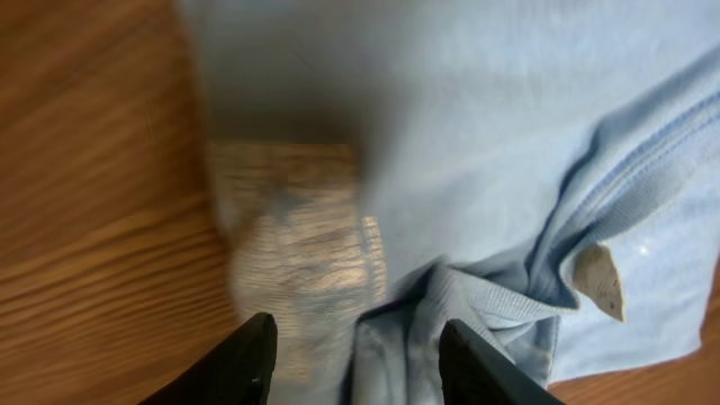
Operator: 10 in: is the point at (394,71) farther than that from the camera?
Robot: Nope.
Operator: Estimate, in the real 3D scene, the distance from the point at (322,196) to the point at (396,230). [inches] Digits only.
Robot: 1.1
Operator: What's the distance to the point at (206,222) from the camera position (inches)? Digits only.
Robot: 6.4
